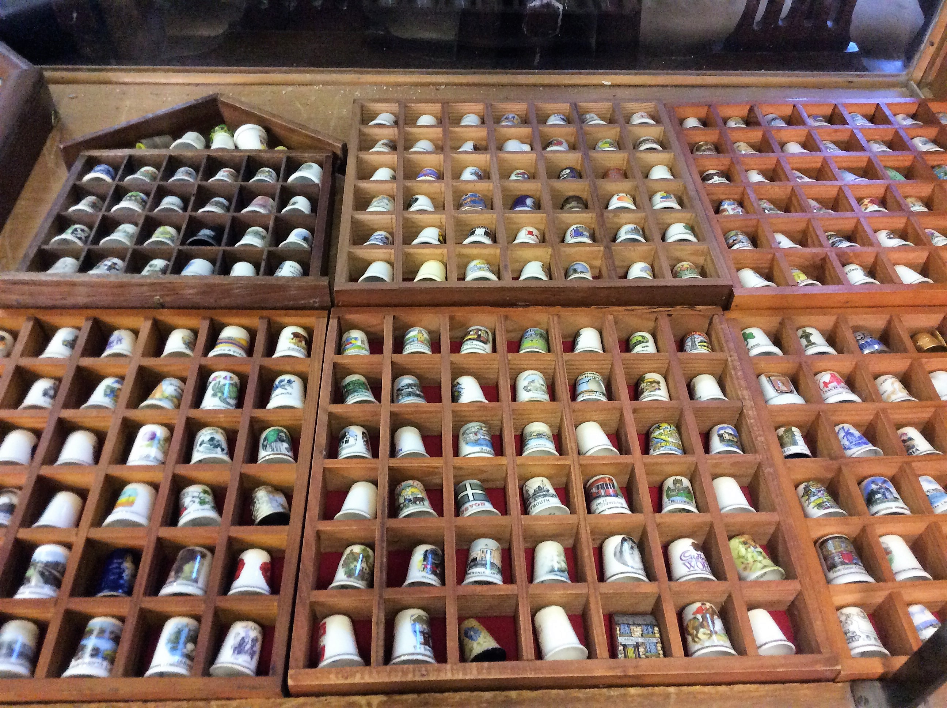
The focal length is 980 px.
1. what length is the ceramic thimble seen at (96, 649)
Give it in centimetres.
3.5cm.
2. Width across the wooden display tray seen at (530, 532), please. Give it in centimetres.
27.4cm.
3. Please compute the straight-line distance between the ceramic thimble seen at (96, 649) and the wooden display tray seen at (530, 532). Give it in centimetres.
23.6cm.
4. How wide is the ceramic thimble seen at (96, 649), so I know how far to open the claw, in centimetres?
2.1cm.
